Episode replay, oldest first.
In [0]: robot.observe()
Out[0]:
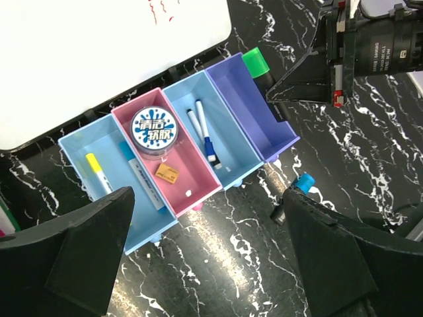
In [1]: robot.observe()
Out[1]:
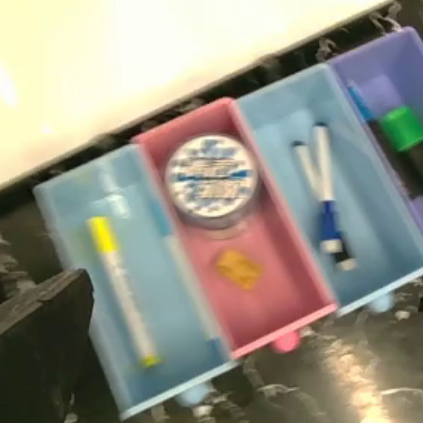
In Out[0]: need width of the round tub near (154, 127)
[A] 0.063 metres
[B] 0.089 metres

A

